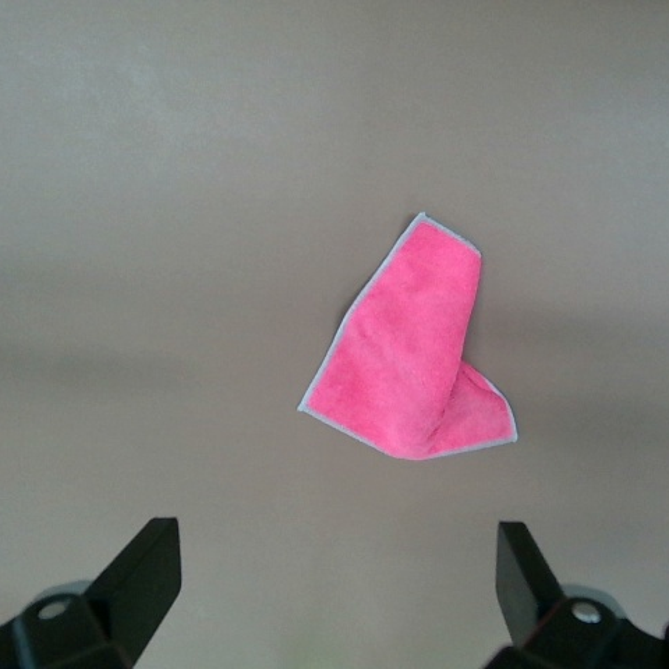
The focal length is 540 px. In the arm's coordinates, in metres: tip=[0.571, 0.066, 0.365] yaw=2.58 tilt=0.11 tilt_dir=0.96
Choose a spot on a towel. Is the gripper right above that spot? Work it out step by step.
Towel: pixel (393, 383)
Going straight down, the gripper lands at: (366, 314)
Error right in the image ≈ 0.025 m
Error up in the image ≈ -0.067 m
Image right, in the arm's axes = (cos(yaw), sin(yaw)) = (cos(2.58), sin(2.58)) = (-0.846, 0.533)
Image up, in the arm's axes = (-sin(yaw), cos(yaw)) = (-0.533, -0.846)
Move = error right · image right + error up · image up = 0.025 · (-0.846, 0.533) + (-0.067) · (-0.533, -0.846) = (0.015, 0.070) m
Goal = tip + move = (0.571, 0.066) + (0.015, 0.070) = (0.586, 0.136) m
Distance to move = √(0.015² + 0.070²) = 0.072 m
Lined up (within 0.02 m)? 0.072 ≥ 0.02, so no
